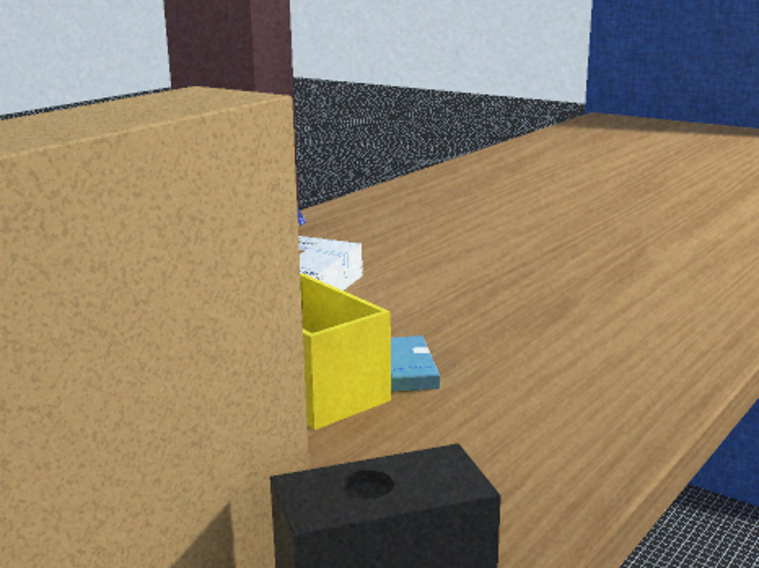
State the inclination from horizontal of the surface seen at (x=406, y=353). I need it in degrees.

0

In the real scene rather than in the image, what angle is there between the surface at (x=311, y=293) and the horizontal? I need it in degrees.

90

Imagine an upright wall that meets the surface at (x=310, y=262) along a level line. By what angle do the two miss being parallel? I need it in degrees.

90

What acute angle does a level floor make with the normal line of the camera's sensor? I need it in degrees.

20

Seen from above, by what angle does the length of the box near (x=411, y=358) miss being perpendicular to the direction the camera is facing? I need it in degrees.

83

